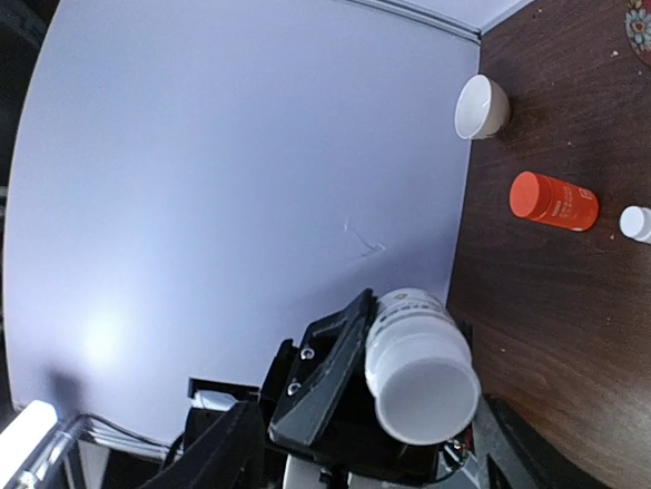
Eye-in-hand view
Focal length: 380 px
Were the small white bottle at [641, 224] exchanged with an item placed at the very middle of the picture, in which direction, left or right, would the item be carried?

right

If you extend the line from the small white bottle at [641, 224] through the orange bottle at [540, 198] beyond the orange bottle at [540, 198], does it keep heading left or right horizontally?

left

